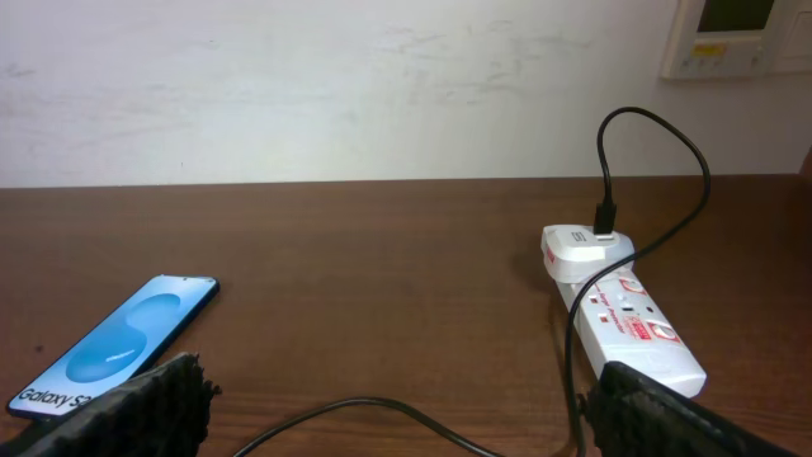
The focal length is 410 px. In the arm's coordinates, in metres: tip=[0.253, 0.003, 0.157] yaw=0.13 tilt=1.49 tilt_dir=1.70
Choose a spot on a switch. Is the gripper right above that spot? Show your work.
Switch: pixel (631, 305)
Where the gripper would land: below the image
Gap right in the image: about 0.174 m
Gap up in the image: about 0.189 m
Image right, in the arm's axes = (cos(yaw), sin(yaw)) = (cos(0.13), sin(0.13)) = (0.992, 0.130)
Image up, in the arm's axes = (-sin(yaw), cos(yaw)) = (-0.130, 0.992)
Move = gap right * image right + gap up * image up = 0.174 * (0.992, 0.130) + 0.189 * (-0.130, 0.992) = (0.148, 0.210) m
Goal = tip + move = (0.253, 0.003) + (0.148, 0.210) = (0.401, 0.213) m
Length of the move = sqrt(0.148^2 + 0.210^2) = 0.257 m
Lined up (within 0.02 m)? 0.257 >= 0.02, so no
